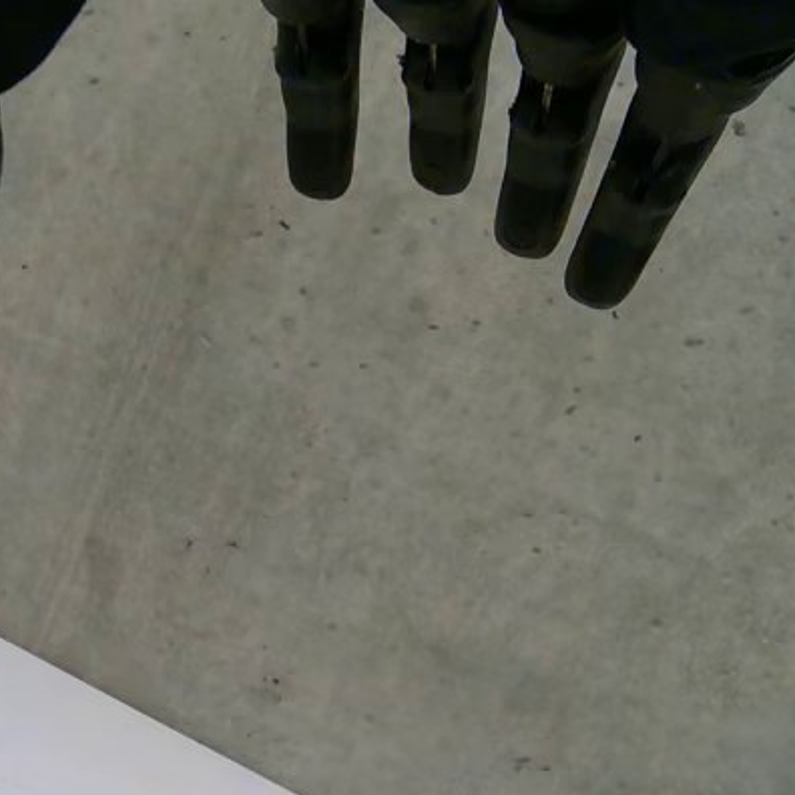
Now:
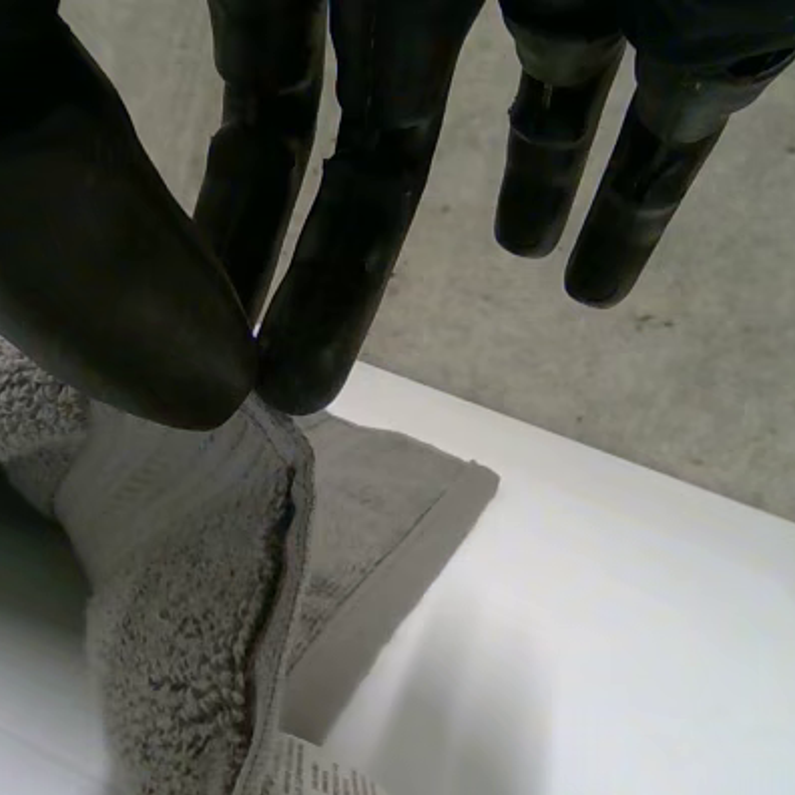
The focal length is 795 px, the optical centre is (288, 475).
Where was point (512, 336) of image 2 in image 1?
[394, 760]
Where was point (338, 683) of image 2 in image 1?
out of view
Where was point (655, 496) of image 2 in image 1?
out of view
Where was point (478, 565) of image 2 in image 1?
out of view
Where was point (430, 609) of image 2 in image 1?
out of view
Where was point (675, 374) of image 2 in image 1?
out of view
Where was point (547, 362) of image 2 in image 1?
[427, 790]
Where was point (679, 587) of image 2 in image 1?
out of view
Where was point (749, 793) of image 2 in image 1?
out of view
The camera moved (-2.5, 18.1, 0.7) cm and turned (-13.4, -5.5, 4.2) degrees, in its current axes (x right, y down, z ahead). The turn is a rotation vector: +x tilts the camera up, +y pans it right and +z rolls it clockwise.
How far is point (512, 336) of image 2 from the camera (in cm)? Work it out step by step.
Match in image 1: (394, 760)
Lens distortion: small
Without the rotation = (394, 760) rotated by (13.4, 5.5, -4.2) degrees = (479, 556)
Parallax in y = 556 - 336 = 220 px
Pixels from centre = 556 - 475 = 81 px
Depth = (focal length * move down - pixels from centre * move ahead) / parallax = (795 * 18.1 - 81 * 0.7) / 220 = (14389.5 - 56.7) / 220 = 14332.8 / 220 = 65.1 cm
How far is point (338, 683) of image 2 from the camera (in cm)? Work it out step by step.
Match in image 1: out of view, so can't triangulate
Estimated depth ~ 25.3 cm
